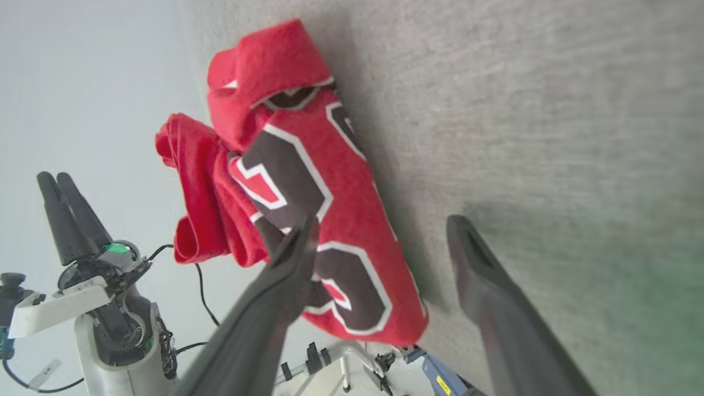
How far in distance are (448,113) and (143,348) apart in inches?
14.08

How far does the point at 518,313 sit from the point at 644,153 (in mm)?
42

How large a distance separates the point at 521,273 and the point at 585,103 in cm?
5.3

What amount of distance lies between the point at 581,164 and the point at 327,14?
0.389 ft

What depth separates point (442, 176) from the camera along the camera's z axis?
0.111 metres

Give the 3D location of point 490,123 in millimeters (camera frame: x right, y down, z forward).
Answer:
(38, -21, 88)

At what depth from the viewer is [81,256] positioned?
0.288 metres

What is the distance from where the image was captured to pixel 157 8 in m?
0.764

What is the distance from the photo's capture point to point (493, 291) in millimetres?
74

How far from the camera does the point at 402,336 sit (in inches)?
5.14

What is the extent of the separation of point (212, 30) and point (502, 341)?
0.387m

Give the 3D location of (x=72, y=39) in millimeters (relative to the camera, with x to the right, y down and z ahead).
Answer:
(-583, -332, 704)

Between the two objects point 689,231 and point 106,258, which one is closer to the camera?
point 689,231

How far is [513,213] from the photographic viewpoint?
9.1cm

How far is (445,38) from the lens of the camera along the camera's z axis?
0.299ft

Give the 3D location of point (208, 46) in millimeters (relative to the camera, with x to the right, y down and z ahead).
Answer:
(-167, -177, 394)

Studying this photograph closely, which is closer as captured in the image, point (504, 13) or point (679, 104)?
point (679, 104)

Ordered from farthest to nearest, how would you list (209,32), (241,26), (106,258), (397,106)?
(209,32), (106,258), (241,26), (397,106)

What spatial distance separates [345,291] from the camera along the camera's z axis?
128 mm

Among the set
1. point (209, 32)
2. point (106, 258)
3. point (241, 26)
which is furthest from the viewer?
point (209, 32)

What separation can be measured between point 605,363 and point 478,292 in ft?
0.144

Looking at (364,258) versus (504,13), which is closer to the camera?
(504,13)

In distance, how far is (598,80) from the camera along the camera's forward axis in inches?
2.45
